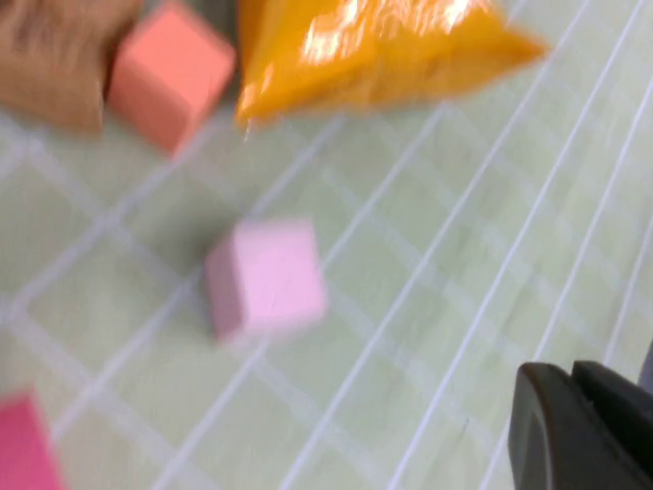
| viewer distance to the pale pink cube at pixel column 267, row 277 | 9in |
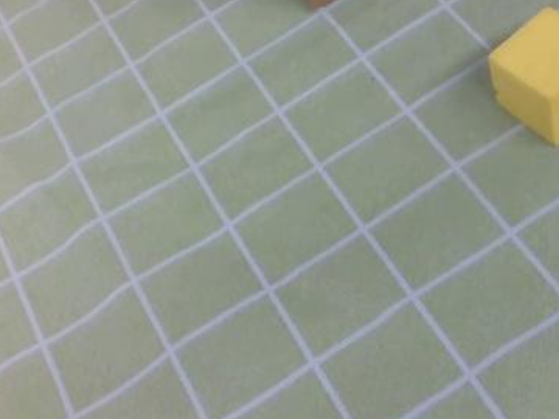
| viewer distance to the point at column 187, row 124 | 18in |
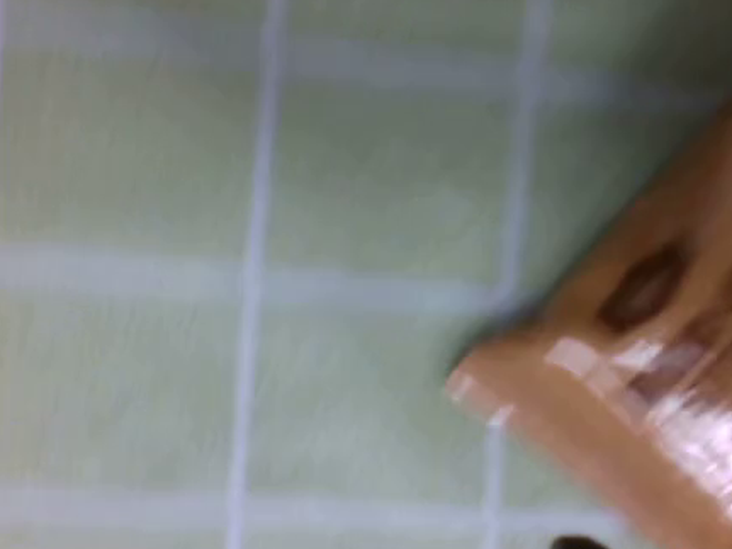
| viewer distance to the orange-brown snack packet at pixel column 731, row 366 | 7in |
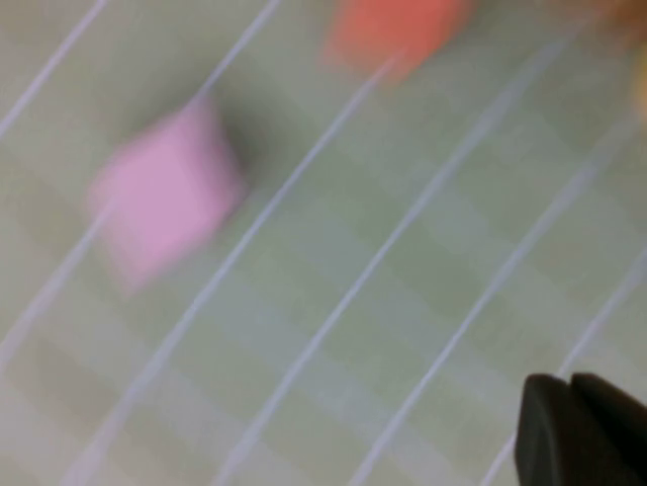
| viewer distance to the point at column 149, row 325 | 10in |
